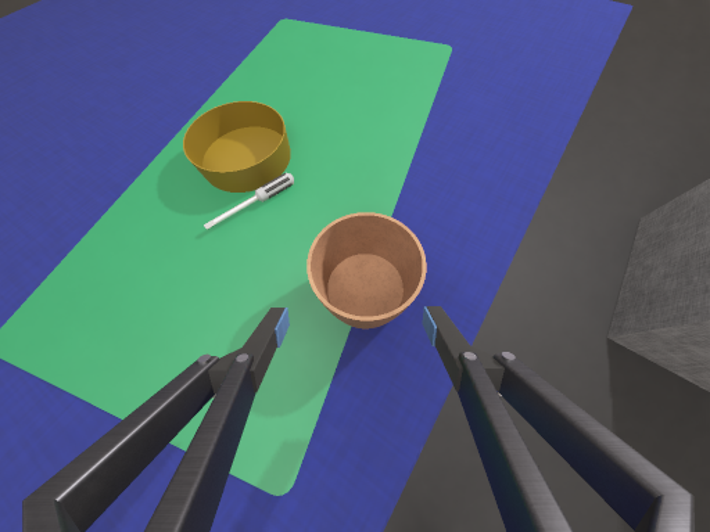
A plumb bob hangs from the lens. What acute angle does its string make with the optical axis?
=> 24 degrees
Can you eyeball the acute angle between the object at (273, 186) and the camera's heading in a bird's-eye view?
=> 55 degrees
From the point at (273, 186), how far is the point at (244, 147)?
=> 86mm
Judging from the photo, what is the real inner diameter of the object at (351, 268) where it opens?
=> 77mm
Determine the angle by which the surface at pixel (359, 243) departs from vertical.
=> 7 degrees
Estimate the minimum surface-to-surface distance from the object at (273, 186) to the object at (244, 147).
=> 7mm
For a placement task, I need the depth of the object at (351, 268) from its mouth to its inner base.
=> 54mm
